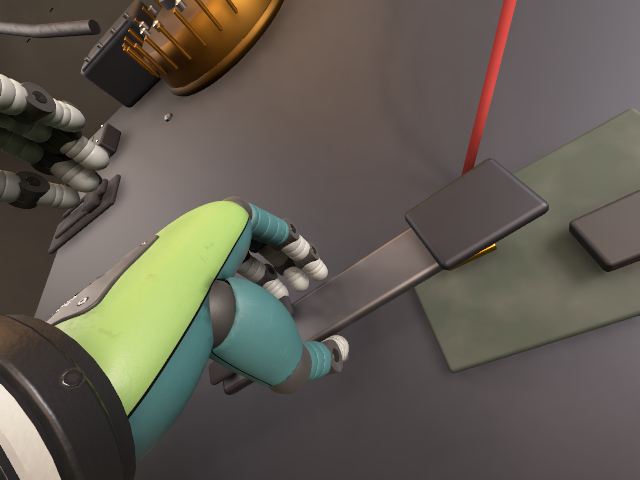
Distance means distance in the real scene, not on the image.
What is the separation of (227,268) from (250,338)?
2.6cm

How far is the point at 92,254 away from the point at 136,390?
894mm

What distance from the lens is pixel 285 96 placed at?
574 mm

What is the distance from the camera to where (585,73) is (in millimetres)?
290

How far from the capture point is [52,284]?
2.716 ft

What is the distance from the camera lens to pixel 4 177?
0.463 ft

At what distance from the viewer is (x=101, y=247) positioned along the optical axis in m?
0.751

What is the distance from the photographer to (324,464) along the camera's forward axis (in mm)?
271

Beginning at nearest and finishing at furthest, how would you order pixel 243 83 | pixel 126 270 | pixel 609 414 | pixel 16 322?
pixel 16 322, pixel 126 270, pixel 609 414, pixel 243 83

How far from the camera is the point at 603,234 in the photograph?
0.200m

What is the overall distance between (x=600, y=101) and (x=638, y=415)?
26.3 centimetres

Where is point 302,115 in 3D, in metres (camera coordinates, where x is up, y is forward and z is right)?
(0.221, 0.517, -0.031)

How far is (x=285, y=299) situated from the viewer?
7.97 inches

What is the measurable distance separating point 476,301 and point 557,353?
63 millimetres

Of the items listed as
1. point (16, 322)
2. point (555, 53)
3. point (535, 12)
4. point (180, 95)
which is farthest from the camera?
point (180, 95)

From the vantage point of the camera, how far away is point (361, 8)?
1.829 ft

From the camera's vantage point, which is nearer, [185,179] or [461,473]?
[461,473]

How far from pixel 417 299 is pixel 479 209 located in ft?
0.492

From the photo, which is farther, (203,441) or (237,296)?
(203,441)

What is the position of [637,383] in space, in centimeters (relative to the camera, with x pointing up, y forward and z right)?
(-9.5, 19.2, 21.0)

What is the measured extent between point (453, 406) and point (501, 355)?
0.189ft

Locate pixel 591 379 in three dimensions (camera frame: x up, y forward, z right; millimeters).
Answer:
(-98, 204, 190)
